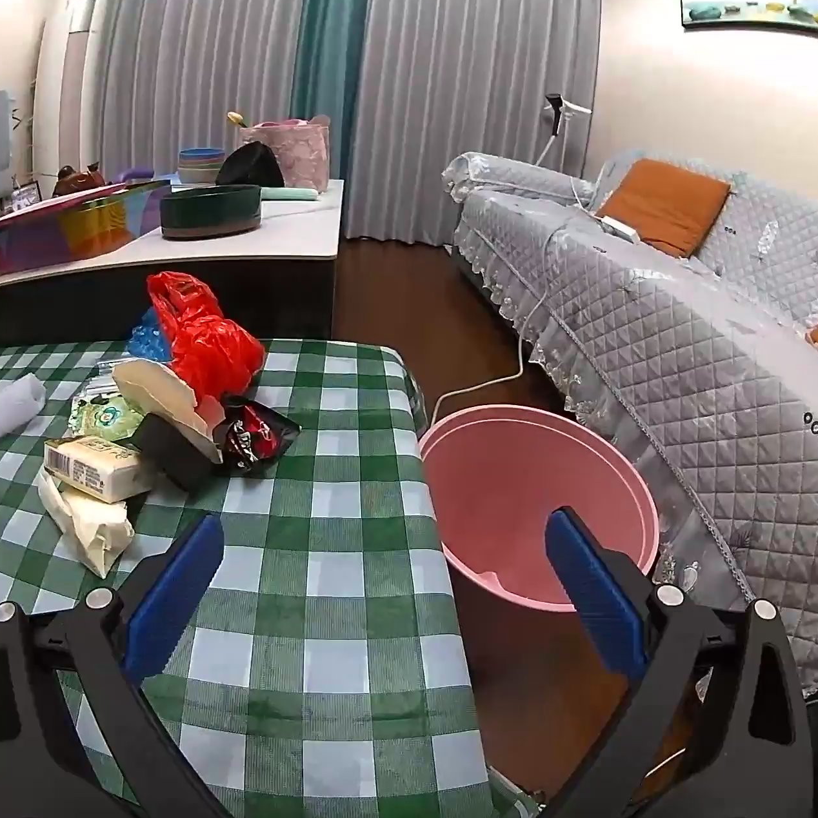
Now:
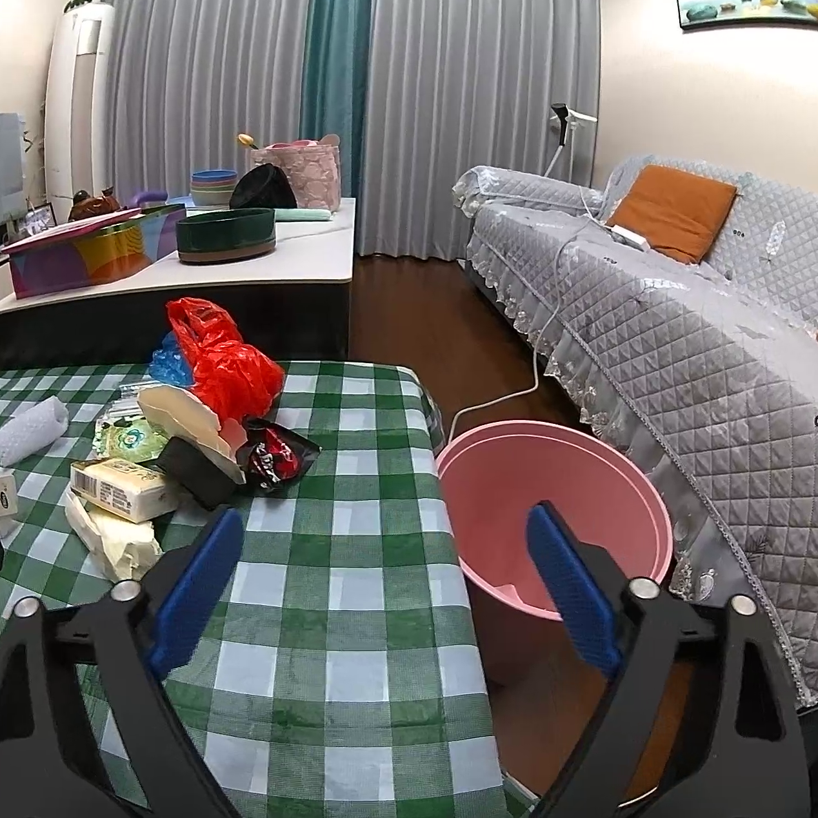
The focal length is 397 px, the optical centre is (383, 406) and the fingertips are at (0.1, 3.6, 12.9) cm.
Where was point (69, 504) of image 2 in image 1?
[43, 484]
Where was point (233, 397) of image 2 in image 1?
[211, 373]
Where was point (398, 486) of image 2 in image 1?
[379, 467]
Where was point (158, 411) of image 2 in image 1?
[134, 387]
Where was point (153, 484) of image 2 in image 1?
[127, 463]
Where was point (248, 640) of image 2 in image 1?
[222, 627]
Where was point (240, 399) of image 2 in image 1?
[219, 375]
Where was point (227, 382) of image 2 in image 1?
[206, 358]
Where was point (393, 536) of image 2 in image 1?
[374, 519]
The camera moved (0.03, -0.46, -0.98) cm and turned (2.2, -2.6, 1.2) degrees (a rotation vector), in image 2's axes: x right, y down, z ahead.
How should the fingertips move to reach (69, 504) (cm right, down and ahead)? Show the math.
Match in image 1: (43, 484)
Lens distortion: too large to triangulate
Depth ≈ 20.7 cm
Right of the camera ≈ -22.0 cm
Down from the camera ≈ 6.9 cm
Offset = (right, down, depth) - fingertips = (-22.0, 6.9, 20.7) - (0.1, 3.6, 12.9) = (-22.1, 3.3, 7.8) cm
Between the fingers? no
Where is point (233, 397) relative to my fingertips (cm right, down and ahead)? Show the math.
Match in image 1: (211, 373)
Lens distortion: small
With the camera's turn undone = (211, 373) rotated by (-2.2, 2.6, -1.2) degrees = (232, 392)
Shift in y = 392 - 397 = -5 px, too small to triangulate
Depth ≈ 27.9 cm
Right of the camera ≈ -11.1 cm
Down from the camera ≈ -0.6 cm
Offset = (right, down, depth) - fingertips = (-11.1, -0.6, 27.9) - (0.1, 3.6, 12.9) = (-11.2, -4.2, 15.0) cm
Between the fingers? no
